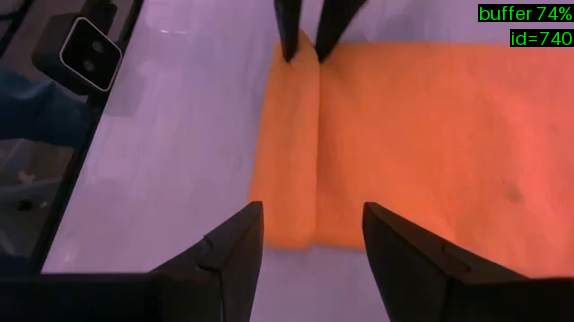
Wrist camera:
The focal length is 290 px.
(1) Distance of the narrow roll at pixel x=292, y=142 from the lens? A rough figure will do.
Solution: 19cm
